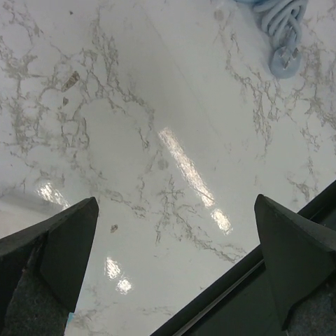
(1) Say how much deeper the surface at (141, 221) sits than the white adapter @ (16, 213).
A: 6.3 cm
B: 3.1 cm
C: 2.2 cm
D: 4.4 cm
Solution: A
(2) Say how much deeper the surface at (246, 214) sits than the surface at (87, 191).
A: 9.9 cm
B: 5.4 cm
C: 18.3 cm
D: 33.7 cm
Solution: B
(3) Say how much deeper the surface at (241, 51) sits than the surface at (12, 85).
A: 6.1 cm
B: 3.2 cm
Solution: A
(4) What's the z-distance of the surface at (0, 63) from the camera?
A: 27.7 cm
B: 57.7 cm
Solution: A
